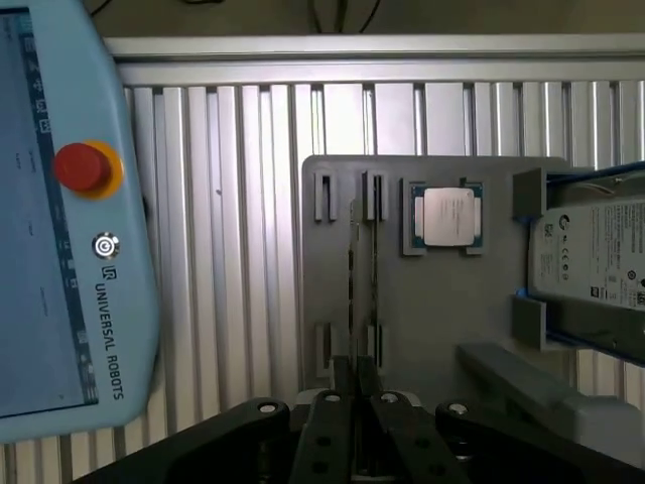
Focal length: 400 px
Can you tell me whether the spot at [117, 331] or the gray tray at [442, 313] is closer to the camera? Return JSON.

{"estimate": "spot at [117, 331]"}

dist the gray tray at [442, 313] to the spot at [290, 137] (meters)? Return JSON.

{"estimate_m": 0.182}

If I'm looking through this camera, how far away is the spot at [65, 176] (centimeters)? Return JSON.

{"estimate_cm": 24.1}

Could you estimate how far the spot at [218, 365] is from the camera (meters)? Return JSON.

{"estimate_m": 0.308}

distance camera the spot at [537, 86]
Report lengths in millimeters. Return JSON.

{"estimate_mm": 321}

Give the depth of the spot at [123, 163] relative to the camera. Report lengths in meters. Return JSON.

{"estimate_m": 0.262}

